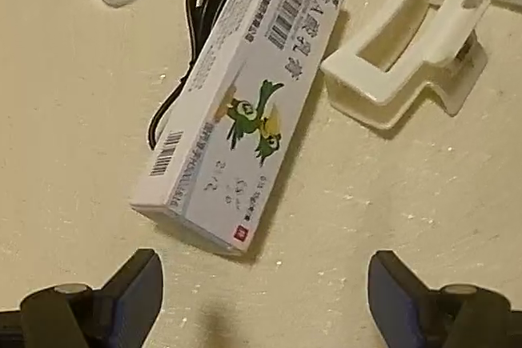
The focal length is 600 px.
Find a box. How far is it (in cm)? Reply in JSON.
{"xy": [227, 134], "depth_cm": 21.2}
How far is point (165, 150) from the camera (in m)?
0.21
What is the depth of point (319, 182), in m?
0.24
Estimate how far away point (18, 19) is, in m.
0.30
